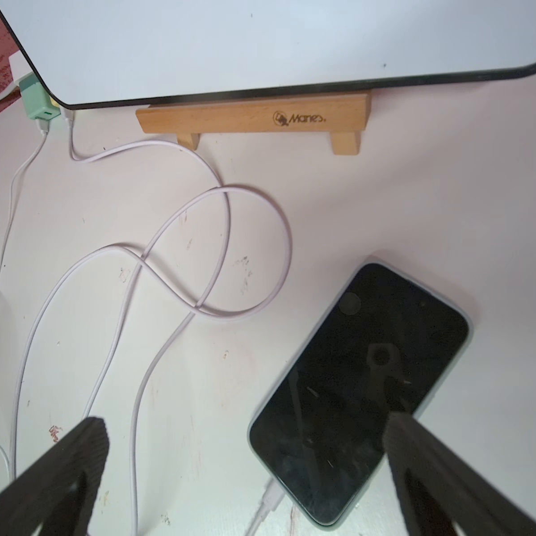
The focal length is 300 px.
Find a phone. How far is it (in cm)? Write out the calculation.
Location: (388, 337)
Endpoints: (283, 486), (423, 288)
Size in the image = √((423 − 283)² + (486 − 288)²) = 242 px
Physical size ≈ 14.7 cm
Depth = focal length × physical size / size in the image = 300 × 14.7 / 242 = 18.2 cm
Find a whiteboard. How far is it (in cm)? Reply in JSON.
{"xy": [111, 52], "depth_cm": 25.6}
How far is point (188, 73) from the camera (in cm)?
24.1
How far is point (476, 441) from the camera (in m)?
0.169
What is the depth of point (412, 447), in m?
0.082
